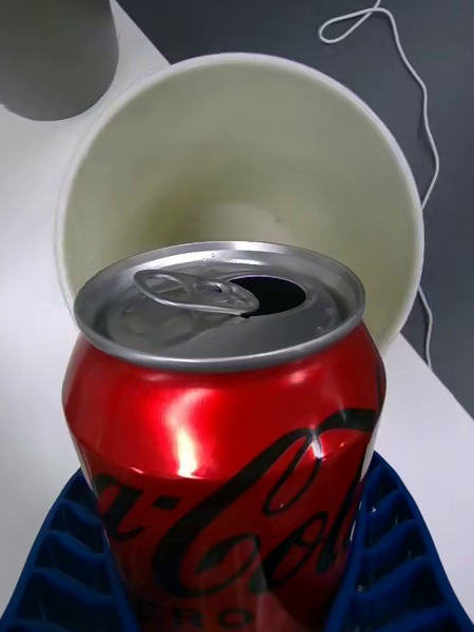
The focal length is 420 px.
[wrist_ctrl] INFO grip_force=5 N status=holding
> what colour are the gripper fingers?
The gripper fingers are dark blue.
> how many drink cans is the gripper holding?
It's holding one drink can.
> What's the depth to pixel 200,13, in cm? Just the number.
118
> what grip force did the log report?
5 N
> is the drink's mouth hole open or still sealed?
Open
